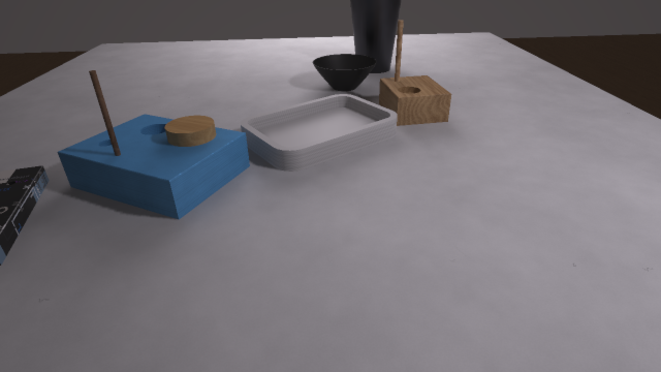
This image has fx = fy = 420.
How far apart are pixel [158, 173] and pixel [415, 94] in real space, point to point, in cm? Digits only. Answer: 28.3
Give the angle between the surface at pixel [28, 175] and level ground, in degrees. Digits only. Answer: 1
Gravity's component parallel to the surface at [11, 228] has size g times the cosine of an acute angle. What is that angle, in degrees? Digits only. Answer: 0
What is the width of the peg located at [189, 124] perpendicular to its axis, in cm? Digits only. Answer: 4.1
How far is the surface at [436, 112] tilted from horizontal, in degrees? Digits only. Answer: 90
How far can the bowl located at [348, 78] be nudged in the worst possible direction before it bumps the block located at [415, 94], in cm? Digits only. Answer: 3.8
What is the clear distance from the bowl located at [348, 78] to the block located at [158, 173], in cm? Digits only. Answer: 21.0
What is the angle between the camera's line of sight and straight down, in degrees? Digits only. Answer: 59
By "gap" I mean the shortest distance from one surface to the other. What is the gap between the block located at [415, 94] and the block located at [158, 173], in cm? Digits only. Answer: 17.6
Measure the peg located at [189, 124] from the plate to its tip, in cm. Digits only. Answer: 1.2
